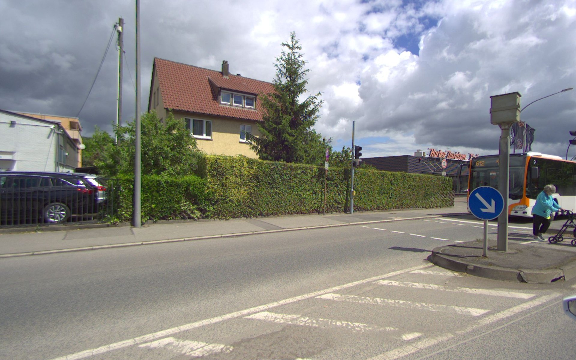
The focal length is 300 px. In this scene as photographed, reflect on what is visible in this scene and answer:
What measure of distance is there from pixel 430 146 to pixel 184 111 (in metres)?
25.3

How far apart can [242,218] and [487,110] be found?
796 cm

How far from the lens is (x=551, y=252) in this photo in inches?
230

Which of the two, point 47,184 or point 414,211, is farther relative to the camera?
point 414,211

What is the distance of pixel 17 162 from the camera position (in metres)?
23.0

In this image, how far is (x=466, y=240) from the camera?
6.88 m

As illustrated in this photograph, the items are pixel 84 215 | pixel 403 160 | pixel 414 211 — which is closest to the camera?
pixel 84 215

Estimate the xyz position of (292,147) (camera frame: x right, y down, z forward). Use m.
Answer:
(0.13, -1.71, 15.10)

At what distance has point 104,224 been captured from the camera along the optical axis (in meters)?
8.59

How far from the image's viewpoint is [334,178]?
13.7 m

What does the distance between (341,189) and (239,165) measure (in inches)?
213

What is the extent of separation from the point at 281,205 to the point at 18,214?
8.24 m

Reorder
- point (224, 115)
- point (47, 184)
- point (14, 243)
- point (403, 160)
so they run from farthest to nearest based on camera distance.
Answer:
1. point (403, 160)
2. point (224, 115)
3. point (47, 184)
4. point (14, 243)

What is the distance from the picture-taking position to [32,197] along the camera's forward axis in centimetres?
835

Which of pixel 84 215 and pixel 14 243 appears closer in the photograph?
pixel 14 243

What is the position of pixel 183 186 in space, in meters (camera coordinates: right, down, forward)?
(-3.54, 0.14, 9.76)

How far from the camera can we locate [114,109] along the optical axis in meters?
9.91

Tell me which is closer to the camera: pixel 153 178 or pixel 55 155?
pixel 153 178

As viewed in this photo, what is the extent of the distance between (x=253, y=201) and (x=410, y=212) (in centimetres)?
803

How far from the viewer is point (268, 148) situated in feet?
52.0

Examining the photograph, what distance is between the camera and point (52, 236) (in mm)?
7124

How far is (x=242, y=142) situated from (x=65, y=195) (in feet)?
55.0

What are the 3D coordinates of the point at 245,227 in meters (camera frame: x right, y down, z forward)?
(-1.39, 1.36, 9.22)
